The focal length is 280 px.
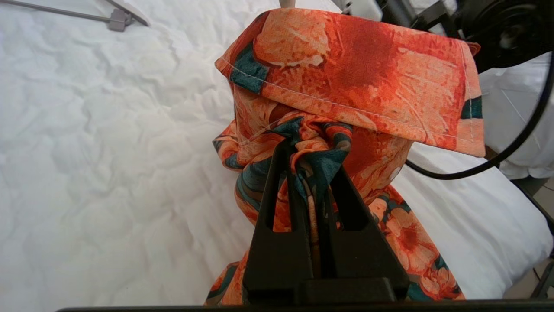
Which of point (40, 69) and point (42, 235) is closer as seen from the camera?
point (42, 235)

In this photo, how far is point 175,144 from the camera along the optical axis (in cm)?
44.5

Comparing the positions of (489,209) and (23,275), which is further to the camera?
(489,209)

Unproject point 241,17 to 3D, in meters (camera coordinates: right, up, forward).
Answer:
(-0.086, 0.344, 0.674)

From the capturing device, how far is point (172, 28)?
2.064 feet

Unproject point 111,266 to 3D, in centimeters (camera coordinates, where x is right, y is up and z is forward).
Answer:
(-20.4, -12.9, 34.3)

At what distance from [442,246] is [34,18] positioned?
851 millimetres

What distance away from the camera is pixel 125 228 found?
368mm

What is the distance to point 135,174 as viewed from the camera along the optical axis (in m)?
0.406

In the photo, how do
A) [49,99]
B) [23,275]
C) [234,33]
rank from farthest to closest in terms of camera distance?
1. [234,33]
2. [49,99]
3. [23,275]

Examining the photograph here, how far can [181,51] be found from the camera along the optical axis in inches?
23.15

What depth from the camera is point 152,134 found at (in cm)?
44.4

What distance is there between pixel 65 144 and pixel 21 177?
0.066m

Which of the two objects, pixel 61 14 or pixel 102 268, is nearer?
pixel 102 268

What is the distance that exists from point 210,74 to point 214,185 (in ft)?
0.753

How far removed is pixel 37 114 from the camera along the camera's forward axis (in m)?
0.425

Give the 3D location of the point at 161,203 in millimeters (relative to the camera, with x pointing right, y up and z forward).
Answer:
(-162, -59, 394)

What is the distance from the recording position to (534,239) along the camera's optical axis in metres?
0.535

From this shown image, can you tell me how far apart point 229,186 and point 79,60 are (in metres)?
0.362

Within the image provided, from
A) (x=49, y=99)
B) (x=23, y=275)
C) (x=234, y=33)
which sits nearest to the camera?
(x=23, y=275)

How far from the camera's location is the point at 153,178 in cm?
40.9

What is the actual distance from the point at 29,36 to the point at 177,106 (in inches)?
12.01

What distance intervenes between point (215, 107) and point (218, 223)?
21.2cm
